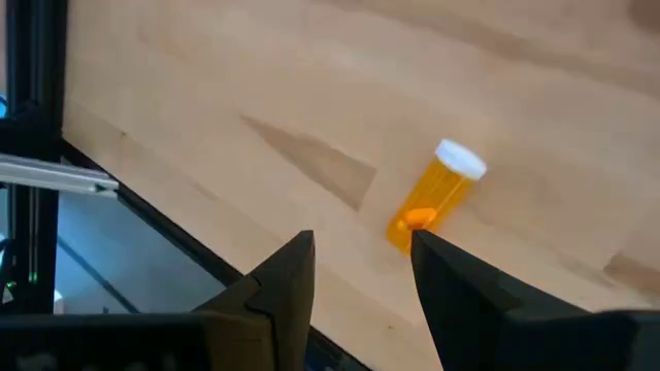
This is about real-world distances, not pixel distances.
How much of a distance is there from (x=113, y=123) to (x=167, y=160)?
0.276 feet

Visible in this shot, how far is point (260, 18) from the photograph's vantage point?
0.225 meters

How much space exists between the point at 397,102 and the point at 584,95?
0.291 feet

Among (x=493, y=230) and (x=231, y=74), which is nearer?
(x=493, y=230)

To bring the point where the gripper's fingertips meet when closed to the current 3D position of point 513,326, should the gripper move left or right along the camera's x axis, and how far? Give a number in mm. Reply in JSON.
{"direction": "right", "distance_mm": 19}

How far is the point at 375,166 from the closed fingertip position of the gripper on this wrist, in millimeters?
101

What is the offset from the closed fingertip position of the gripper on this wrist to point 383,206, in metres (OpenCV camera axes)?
(0.018, -0.006, 0.098)

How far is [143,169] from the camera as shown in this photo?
31.5cm

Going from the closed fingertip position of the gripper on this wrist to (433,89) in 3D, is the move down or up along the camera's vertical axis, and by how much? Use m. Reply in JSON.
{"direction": "up", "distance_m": 0.072}

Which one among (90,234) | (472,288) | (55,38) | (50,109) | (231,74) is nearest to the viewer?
(472,288)

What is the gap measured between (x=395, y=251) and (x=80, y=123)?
0.360m

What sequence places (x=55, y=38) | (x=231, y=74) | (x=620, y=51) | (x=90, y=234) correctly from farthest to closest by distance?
(x=90, y=234), (x=55, y=38), (x=231, y=74), (x=620, y=51)

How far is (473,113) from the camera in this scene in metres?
0.175

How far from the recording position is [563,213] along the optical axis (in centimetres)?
16.4

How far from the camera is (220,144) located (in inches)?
10.33

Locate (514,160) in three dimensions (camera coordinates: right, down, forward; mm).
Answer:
(91, -13, 169)

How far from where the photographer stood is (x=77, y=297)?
0.433 meters

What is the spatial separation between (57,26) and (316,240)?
0.344 m

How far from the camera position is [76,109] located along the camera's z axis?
1.156 ft

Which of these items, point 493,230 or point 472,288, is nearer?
point 472,288

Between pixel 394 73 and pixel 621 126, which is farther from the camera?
pixel 394 73

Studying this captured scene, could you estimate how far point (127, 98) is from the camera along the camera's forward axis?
1.011 ft

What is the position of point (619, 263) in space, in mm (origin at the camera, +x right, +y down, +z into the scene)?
(134, 37, 157)

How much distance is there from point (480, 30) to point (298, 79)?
0.111m

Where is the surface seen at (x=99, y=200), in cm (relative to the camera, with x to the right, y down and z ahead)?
(-25.9, 1.6, 36.0)

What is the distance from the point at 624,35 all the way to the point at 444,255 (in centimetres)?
13.9

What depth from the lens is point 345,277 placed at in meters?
0.228
